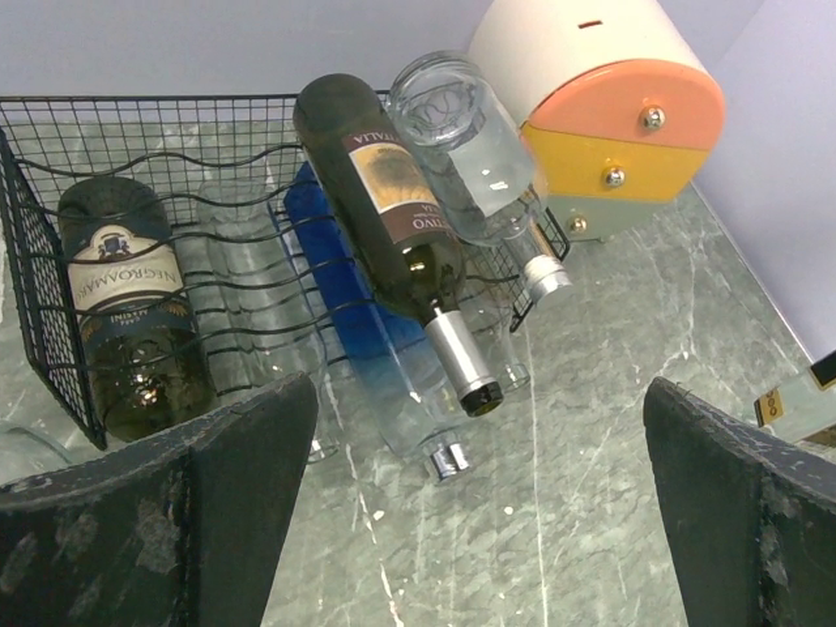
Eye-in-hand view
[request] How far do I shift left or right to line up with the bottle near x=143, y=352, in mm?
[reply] left by 239 mm
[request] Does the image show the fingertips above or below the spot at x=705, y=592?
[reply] above
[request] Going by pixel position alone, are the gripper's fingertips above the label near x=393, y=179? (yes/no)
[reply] no
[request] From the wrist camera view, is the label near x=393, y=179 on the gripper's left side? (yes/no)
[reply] yes
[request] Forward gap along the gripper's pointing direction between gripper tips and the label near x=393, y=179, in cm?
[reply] ~25.1 cm
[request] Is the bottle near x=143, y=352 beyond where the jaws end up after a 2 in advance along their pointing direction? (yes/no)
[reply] yes
